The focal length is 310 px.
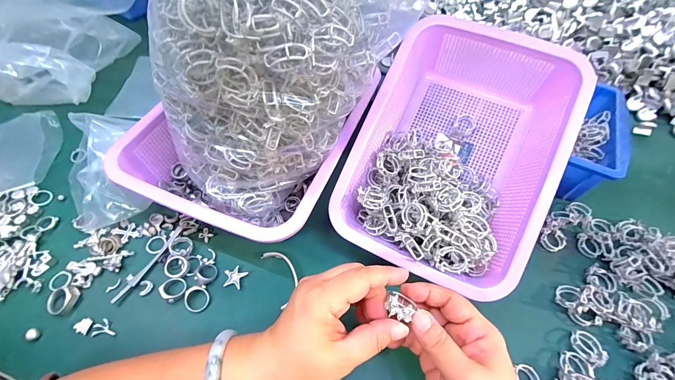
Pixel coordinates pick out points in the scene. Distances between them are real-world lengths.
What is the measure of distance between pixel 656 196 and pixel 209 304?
1.950ft

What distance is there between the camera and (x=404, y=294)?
257 mm

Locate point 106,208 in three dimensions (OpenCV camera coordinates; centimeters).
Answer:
(-26.4, 2.1, 35.4)

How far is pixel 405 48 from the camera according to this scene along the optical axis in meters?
0.34

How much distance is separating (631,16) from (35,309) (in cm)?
93.6

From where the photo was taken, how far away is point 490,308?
33.6 centimetres

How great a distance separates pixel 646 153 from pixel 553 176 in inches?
12.63

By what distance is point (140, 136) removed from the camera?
1.112 feet

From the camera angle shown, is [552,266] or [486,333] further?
[552,266]

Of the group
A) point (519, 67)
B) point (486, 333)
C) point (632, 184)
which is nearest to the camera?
point (486, 333)

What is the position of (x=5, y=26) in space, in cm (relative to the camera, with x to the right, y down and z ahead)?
(-45.8, -22.5, 42.8)

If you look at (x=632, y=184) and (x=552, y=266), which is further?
(x=632, y=184)

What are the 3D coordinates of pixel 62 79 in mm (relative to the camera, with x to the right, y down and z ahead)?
(-349, -141, 394)

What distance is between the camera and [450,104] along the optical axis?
0.39 m

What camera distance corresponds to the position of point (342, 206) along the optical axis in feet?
1.07

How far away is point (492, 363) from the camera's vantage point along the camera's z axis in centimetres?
21.8

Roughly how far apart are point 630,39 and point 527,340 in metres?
0.54

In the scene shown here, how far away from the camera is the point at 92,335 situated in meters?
0.29

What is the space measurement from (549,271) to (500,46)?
260 mm

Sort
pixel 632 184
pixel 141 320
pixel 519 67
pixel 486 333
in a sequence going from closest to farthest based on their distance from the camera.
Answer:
pixel 486 333, pixel 141 320, pixel 519 67, pixel 632 184

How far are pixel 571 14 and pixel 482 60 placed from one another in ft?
1.13

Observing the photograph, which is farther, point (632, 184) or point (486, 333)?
point (632, 184)

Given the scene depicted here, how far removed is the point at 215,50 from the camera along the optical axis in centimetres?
20.9
